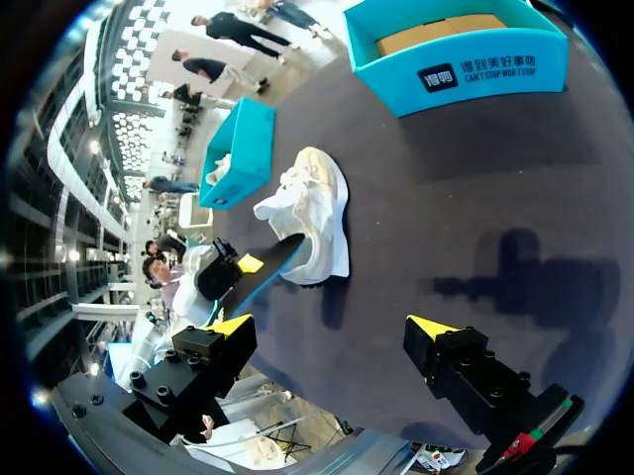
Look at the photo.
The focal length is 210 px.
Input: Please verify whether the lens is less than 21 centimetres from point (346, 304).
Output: no
